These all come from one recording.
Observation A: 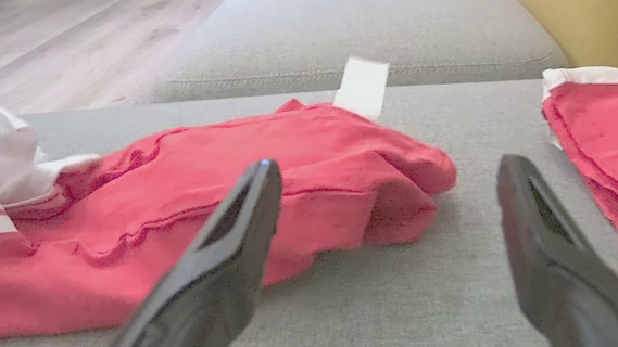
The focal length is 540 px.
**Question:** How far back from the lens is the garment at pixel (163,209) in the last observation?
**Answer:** 24.9 cm

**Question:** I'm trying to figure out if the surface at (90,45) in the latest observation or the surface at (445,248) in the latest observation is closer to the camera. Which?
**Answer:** The surface at (445,248) in the latest observation

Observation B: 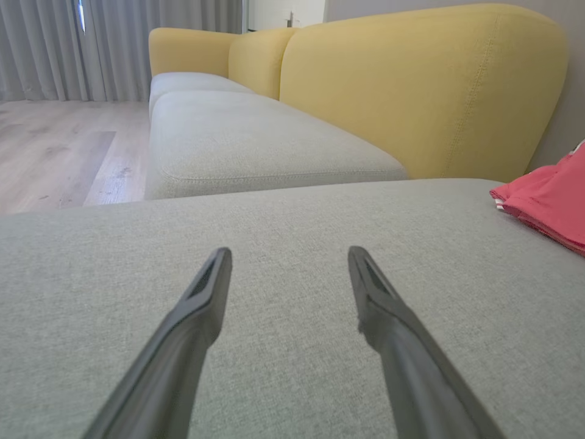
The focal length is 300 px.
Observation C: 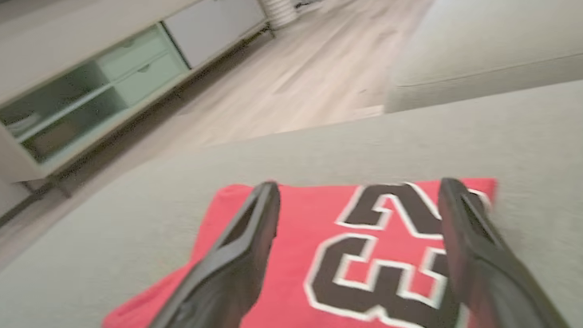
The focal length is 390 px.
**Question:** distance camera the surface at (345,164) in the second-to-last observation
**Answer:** 61.2 cm

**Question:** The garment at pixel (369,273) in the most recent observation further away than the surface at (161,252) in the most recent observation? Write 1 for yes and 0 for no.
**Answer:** 0

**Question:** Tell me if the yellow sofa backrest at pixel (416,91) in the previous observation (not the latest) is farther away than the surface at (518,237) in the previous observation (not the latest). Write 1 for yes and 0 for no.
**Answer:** 1

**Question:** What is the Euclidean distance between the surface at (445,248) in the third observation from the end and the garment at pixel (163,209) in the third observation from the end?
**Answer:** 13.7 cm

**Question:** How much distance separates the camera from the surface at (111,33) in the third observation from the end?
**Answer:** 218.2 cm

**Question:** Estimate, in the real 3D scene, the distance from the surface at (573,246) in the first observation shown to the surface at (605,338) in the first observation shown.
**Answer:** 1.8 cm

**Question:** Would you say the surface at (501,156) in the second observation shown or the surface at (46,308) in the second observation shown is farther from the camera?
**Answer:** The surface at (501,156) in the second observation shown

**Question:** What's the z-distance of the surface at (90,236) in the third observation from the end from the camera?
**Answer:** 27.4 cm

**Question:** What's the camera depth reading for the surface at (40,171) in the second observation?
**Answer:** 128.9 cm

